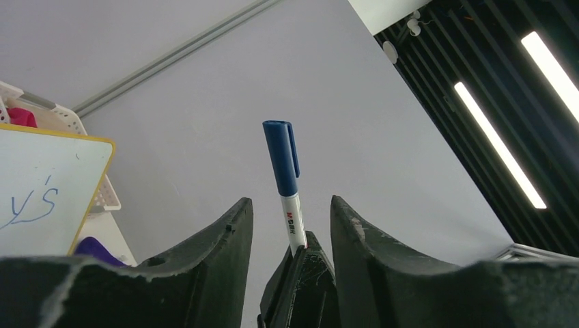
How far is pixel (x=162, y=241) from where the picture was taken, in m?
Maybe 0.86 m.
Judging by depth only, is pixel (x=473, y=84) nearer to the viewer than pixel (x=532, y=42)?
No.
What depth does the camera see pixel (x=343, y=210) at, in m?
0.12 m or so.
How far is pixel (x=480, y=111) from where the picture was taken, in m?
I'd say 2.24 m.
